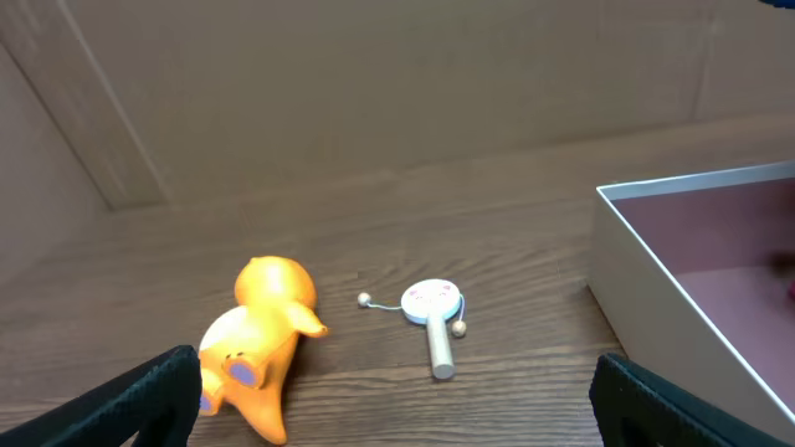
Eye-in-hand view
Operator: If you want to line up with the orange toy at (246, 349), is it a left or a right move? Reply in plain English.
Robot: The orange toy at (246, 349)? left.
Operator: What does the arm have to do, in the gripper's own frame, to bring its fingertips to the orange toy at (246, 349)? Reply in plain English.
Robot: Go 92 mm to the left, 102 mm down and 113 mm forward.
